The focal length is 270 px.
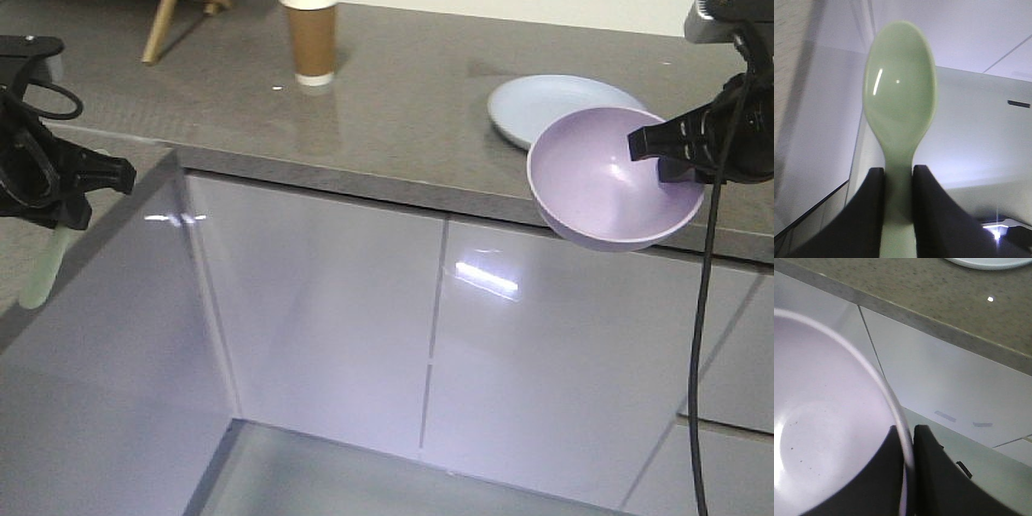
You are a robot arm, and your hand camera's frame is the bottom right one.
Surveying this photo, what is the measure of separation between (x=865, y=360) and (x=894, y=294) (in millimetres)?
270

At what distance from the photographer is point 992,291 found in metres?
0.353

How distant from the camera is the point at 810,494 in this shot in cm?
16.3

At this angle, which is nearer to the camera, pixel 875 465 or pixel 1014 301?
pixel 875 465

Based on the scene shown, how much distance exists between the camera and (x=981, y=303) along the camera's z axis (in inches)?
13.70

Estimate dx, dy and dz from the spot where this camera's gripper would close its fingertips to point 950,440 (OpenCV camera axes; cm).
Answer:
(18.3, 18.1, 92.8)

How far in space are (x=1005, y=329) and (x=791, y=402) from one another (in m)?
0.273

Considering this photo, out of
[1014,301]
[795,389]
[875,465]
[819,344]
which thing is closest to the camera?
[875,465]

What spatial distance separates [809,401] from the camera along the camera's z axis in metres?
0.163

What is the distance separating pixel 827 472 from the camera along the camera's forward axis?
0.536ft

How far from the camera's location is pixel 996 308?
345 millimetres

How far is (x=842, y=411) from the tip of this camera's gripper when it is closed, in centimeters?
5.5

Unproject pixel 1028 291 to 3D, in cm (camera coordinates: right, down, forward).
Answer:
(16.6, -12.6, 34.9)

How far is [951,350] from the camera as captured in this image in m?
0.396

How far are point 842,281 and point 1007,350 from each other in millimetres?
243

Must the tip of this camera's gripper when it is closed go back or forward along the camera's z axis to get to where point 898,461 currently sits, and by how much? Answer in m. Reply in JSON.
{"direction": "back", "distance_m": 0.035}

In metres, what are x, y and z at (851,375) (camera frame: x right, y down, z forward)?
(-0.027, -0.006, 0.144)

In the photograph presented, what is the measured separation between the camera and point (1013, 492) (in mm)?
987

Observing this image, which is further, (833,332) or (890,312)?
(890,312)

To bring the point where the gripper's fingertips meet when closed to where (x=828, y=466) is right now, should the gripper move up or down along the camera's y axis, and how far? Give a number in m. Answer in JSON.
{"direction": "down", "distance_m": 0.022}

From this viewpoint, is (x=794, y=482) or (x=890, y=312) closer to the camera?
(x=794, y=482)

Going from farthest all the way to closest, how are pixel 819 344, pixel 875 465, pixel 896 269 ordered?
pixel 896 269
pixel 819 344
pixel 875 465

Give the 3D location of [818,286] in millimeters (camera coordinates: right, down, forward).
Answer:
(-128, -154, 410)

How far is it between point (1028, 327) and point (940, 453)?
29.9 cm

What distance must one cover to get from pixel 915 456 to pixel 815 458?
88 mm

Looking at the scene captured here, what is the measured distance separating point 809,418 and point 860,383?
4.6cm

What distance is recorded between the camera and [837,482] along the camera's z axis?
0.525 ft
